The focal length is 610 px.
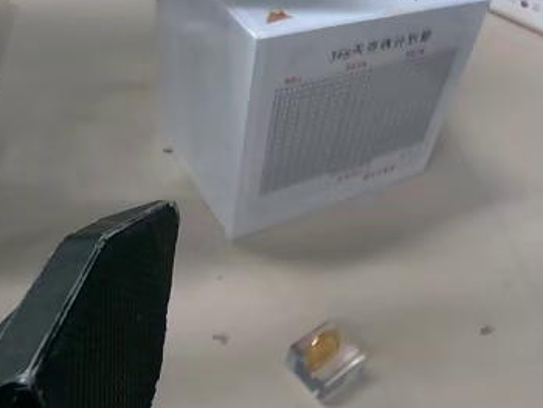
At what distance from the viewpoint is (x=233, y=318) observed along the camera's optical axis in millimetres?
338

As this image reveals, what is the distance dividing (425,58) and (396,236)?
0.118 metres

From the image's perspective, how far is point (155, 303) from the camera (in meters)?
0.092

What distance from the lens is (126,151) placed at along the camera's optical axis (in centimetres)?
41.0

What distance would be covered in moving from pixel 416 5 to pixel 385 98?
5.7 cm

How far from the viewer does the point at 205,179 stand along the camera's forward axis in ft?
1.225

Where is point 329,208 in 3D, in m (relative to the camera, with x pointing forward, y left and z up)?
(0.405, -0.039, -0.003)

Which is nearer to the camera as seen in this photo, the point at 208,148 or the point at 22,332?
the point at 22,332

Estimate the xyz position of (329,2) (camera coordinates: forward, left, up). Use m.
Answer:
(0.312, -0.031, 0.106)

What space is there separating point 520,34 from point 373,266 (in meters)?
0.403

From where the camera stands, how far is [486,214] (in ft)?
1.399

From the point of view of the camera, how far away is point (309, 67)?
30.5 centimetres

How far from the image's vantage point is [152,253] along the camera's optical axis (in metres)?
0.092

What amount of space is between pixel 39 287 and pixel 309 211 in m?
0.329

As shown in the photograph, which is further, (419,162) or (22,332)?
(419,162)

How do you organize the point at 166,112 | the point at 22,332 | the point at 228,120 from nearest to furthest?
the point at 22,332, the point at 228,120, the point at 166,112

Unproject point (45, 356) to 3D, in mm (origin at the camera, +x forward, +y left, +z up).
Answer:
(63, 23, -15)

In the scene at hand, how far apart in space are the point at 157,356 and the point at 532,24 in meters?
0.642

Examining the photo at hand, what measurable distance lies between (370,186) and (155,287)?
1.100ft

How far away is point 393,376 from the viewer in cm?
32.6

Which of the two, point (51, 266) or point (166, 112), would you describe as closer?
point (51, 266)

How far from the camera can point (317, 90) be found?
0.319 meters

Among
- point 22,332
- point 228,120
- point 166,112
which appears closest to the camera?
point 22,332
